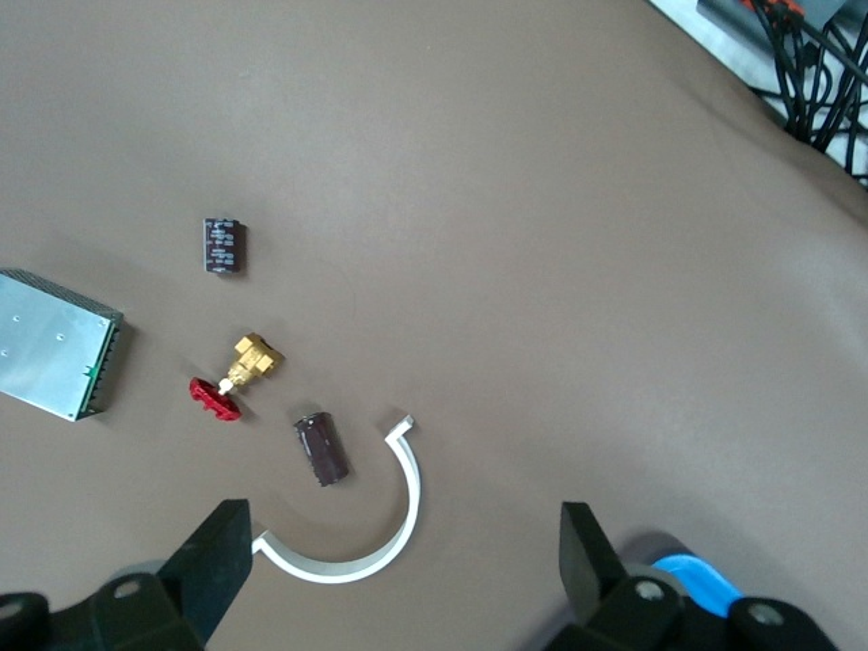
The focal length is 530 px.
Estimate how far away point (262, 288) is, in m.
0.48
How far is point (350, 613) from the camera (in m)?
0.50
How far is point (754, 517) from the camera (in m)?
0.48
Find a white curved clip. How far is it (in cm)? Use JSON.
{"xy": [315, 570], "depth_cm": 48.0}
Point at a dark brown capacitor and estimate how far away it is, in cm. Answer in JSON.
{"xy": [318, 434], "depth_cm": 46.6}
